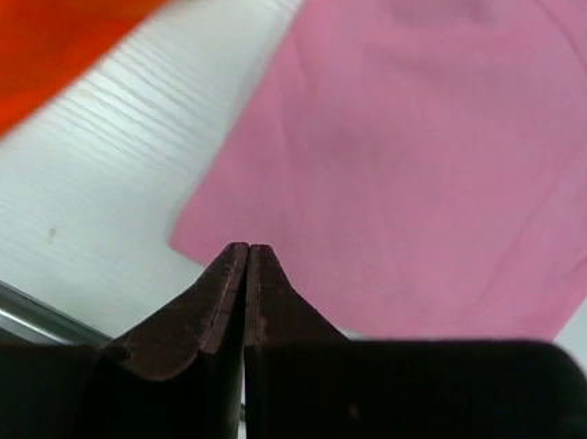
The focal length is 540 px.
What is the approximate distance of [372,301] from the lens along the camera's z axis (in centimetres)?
25.5

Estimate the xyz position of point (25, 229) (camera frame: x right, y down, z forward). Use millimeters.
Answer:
(-119, 4, 232)

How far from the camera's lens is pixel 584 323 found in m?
0.268

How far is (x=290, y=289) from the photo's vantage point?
0.354ft

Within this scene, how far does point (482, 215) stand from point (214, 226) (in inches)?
4.70

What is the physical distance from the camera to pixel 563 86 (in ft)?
0.722

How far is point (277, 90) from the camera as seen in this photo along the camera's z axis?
21.5cm

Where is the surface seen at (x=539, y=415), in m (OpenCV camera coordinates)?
(0.015, 0.012, 0.033)

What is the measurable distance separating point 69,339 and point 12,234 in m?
0.057

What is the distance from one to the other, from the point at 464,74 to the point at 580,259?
0.107m

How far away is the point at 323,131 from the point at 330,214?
3.7 centimetres

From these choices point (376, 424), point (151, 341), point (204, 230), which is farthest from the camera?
point (204, 230)

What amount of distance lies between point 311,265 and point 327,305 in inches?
0.89

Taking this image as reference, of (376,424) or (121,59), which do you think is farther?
(121,59)

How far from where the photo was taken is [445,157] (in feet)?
0.755

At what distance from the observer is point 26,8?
0.165m

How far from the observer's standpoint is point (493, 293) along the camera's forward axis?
25.8 cm

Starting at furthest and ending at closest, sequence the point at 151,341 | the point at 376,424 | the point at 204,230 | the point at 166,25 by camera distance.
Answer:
1. the point at 204,230
2. the point at 166,25
3. the point at 151,341
4. the point at 376,424

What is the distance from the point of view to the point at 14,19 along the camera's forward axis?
16.7 cm

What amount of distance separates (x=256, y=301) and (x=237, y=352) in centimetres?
1.1

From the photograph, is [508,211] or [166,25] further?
[508,211]

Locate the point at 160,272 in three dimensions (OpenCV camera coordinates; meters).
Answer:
(-0.061, 0.024, 0.244)

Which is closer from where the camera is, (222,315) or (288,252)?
(222,315)
